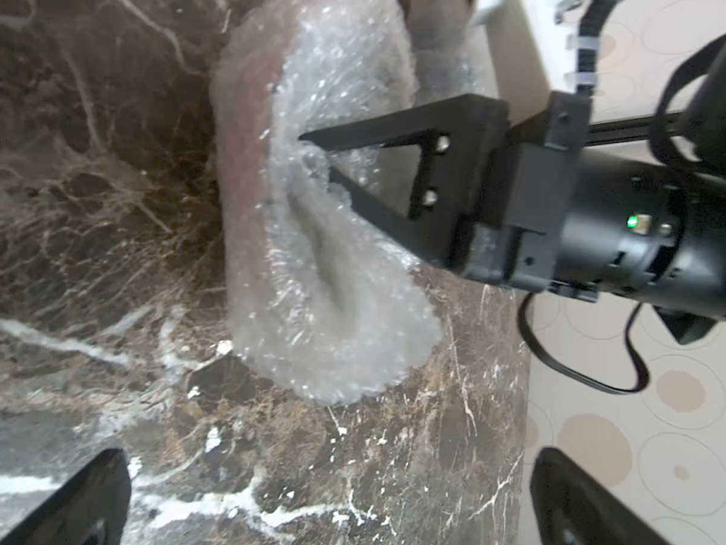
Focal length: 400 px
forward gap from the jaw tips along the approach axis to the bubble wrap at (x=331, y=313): 57mm
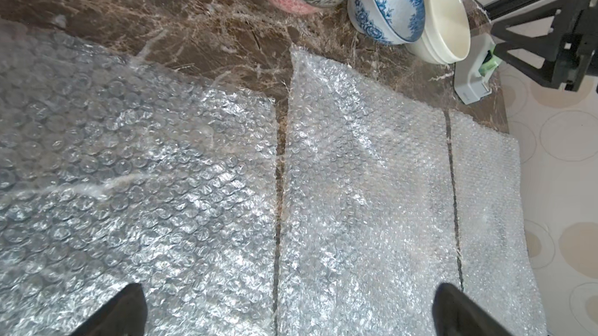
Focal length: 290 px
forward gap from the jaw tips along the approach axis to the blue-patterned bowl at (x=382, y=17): 259mm
